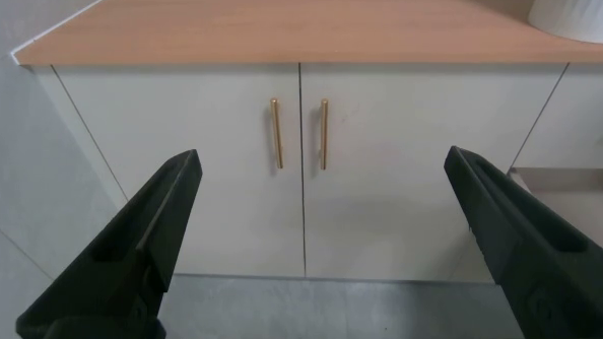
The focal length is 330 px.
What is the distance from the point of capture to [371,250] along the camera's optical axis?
800 millimetres

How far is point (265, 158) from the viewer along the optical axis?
597mm

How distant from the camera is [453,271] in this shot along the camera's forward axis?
33.46 inches

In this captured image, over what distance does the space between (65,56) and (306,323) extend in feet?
2.732

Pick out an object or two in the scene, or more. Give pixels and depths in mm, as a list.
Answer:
- cupboard doors (302, 180): 635 mm

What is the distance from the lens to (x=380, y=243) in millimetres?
778

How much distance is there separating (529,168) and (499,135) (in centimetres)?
12.9

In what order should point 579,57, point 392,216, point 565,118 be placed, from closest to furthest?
point 579,57 < point 565,118 < point 392,216

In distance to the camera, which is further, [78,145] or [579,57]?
[78,145]

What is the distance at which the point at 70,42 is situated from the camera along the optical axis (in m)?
0.499

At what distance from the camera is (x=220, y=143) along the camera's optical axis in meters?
0.575

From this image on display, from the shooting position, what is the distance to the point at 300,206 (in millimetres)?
692

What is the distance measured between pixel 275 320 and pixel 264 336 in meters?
0.054

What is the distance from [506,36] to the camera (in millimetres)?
479

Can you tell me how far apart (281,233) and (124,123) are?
39.8cm

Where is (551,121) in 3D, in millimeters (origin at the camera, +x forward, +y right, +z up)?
(524, 398, 77)

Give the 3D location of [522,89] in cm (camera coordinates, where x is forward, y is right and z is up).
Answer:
(48.6, 32.5, 11.7)

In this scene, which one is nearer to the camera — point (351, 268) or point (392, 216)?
point (392, 216)
